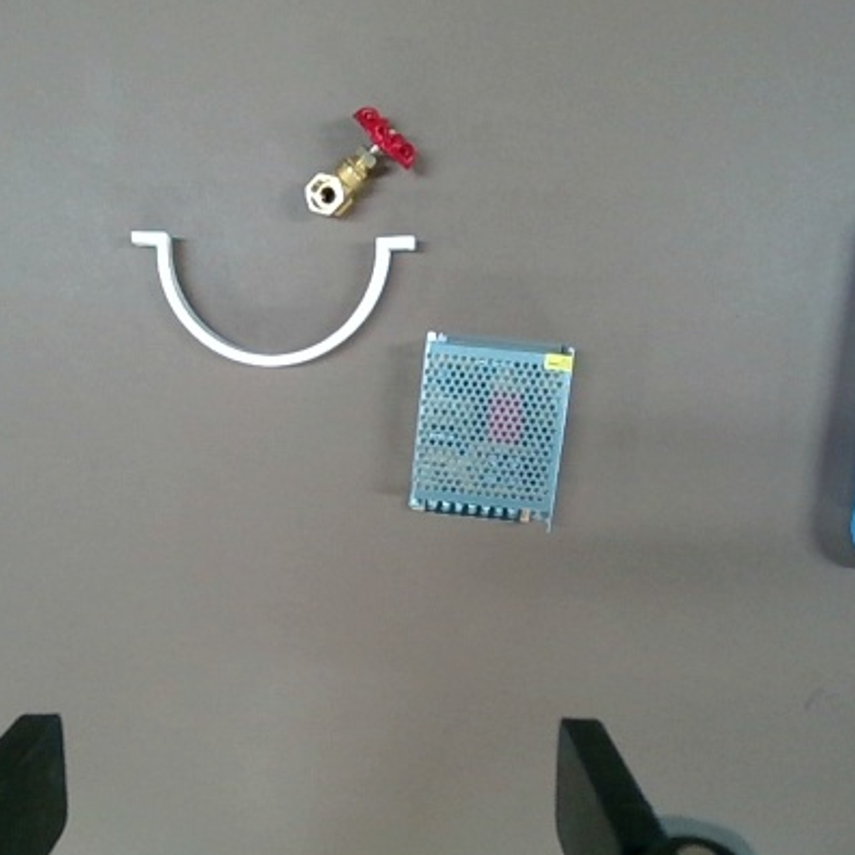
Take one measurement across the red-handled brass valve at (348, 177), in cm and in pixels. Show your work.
Physical size ≈ 7.4 cm
Edges: (315, 213), (393, 129)
Size in the image = √((393 - 315)² + (213 - 129)²) = 115 px
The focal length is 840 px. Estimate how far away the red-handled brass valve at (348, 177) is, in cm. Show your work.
Depth = focal length × physical size / size in the image = 840 × 7.4 / 115 = 54.1 cm
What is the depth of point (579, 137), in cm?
57.6
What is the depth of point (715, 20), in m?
0.559
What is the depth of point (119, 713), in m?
0.667
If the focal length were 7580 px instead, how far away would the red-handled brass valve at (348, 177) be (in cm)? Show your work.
Depth = focal length × physical size / size in the image = 7580 × 7.4 / 115 = 487.8 cm
